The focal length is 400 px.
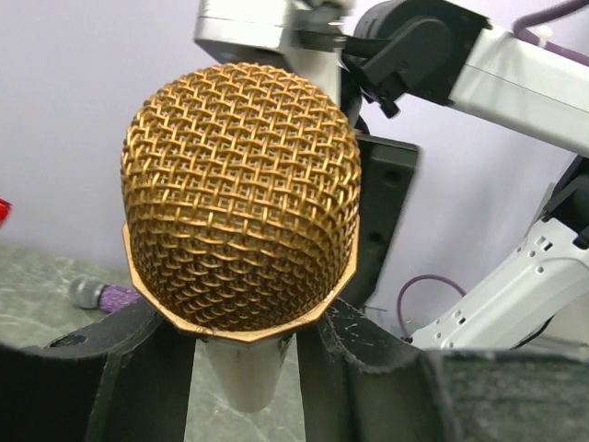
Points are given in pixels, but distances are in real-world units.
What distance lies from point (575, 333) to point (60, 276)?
1.010 metres

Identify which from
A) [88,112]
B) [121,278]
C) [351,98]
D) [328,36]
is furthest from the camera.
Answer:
[121,278]

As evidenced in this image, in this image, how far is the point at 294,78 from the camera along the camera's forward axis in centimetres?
8.1

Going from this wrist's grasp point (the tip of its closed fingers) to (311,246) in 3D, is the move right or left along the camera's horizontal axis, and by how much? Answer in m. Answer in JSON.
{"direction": "right", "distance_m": 0.020}

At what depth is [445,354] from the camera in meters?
0.036

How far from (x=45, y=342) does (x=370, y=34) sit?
1.775 feet

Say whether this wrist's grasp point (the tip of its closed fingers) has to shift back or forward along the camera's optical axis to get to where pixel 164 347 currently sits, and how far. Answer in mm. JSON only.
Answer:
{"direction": "back", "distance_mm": 61}

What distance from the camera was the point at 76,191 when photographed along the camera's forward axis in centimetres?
67.0

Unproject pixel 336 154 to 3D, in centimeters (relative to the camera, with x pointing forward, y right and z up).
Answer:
(7.5, 0.8, 1.2)

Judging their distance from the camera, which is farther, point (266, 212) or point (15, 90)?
point (15, 90)

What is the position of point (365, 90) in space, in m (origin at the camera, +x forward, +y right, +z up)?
(0.272, 0.048, 0.088)

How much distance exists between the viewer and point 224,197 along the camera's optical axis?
0.067 metres

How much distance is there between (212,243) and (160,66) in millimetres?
598

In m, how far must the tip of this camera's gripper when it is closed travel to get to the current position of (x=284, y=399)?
0.442

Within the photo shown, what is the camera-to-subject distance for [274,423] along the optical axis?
496 mm

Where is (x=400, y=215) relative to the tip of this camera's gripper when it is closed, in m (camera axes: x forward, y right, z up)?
(0.046, 0.067, 0.021)

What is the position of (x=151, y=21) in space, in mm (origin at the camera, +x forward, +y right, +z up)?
(557, -206, 287)

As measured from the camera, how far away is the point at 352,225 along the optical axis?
0.082 meters

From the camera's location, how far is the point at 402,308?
2.501ft

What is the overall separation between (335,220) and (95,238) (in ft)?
2.420

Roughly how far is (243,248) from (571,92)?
31.1 centimetres

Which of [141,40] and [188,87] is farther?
[141,40]

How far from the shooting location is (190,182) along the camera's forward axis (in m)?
0.067

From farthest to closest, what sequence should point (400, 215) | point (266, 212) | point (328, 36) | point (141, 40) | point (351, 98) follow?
point (141, 40) > point (351, 98) > point (400, 215) > point (328, 36) > point (266, 212)

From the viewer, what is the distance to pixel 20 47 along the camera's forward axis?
0.571m

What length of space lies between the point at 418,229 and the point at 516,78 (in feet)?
1.417

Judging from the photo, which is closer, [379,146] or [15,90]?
[379,146]
